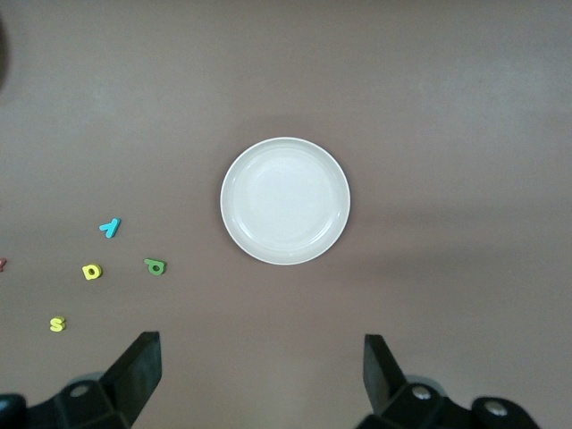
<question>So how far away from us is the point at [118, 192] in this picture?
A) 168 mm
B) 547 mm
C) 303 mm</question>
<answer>B)</answer>
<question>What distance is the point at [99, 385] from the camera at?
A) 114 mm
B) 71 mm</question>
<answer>A)</answer>
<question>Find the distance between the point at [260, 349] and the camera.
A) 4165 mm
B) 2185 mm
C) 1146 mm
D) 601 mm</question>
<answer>D)</answer>
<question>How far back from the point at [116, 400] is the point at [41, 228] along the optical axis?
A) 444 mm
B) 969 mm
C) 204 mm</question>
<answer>A)</answer>
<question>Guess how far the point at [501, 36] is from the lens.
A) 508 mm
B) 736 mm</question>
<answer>A)</answer>
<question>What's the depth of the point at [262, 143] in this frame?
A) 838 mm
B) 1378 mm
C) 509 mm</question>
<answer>C)</answer>
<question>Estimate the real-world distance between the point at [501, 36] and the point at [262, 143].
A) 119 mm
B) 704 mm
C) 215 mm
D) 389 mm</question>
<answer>D)</answer>
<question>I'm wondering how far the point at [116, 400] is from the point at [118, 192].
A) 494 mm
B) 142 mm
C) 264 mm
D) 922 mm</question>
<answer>A)</answer>
